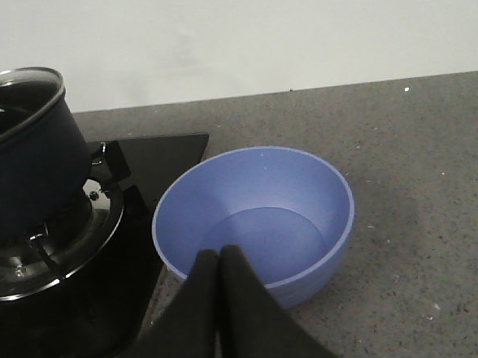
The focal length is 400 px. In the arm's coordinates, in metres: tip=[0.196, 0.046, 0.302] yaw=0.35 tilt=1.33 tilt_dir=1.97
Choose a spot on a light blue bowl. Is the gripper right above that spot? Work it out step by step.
Light blue bowl: pixel (275, 201)
Going straight down, the gripper lands: below the image
Gap right in the image ≈ 0.019 m
Gap up in the image ≈ 0.202 m
Image right, in the arm's axes = (cos(yaw), sin(yaw)) = (cos(0.35), sin(0.35)) = (0.939, 0.343)
Image up, in the arm's axes = (-sin(yaw), cos(yaw)) = (-0.343, 0.939)
Move = gap right · image right + gap up · image up = 0.019 · (0.939, 0.343) + 0.202 · (-0.343, 0.939) = (-0.051, 0.196) m
Target = tip + move = (0.196, 0.046) + (-0.051, 0.196) = (0.145, 0.242) m
Distance to move = √((-0.051)² + 0.196²) = 0.203 m
Lined up (within 0.02 m)? 0.203 ≥ 0.02, so no
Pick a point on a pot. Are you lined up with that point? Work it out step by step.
Pot: pixel (25, 157)
Going straight down, the gripper lands: below the image
Gap right in the image ≈ -0.162 m
Gap up in the image ≈ 0.185 m
Image right, in the arm's axes = (cos(yaw), sin(yaw)) = (cos(0.35), sin(0.35)) = (0.939, 0.343)
Image up, in the arm's axes = (-sin(yaw), cos(yaw)) = (-0.343, 0.939)
Move = gap right · image right + gap up · image up = -0.162 · (0.939, 0.343) + 0.185 · (-0.343, 0.939) = (-0.216, 0.118) m
Target = tip + move = (0.196, 0.046) + (-0.216, 0.118) = (-0.020, 0.164) m
Distance to move = √((-0.216)² + 0.118²) = 0.246 m
Lined up (within 0.02 m)? 0.246 ≥ 0.02, so no
